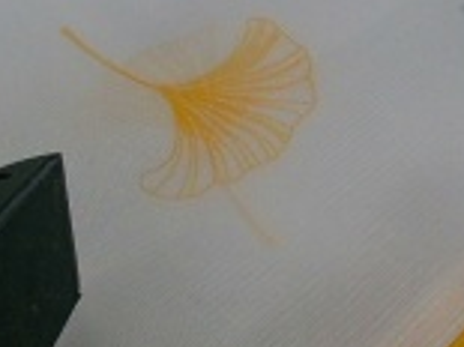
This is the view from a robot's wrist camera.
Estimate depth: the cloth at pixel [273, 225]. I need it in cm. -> 13.3 cm
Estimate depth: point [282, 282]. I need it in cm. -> 12.7 cm
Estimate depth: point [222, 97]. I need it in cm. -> 15.0 cm
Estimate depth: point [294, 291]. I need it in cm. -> 12.6 cm
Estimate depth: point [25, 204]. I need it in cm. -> 8.5 cm
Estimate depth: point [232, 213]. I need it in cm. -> 13.5 cm
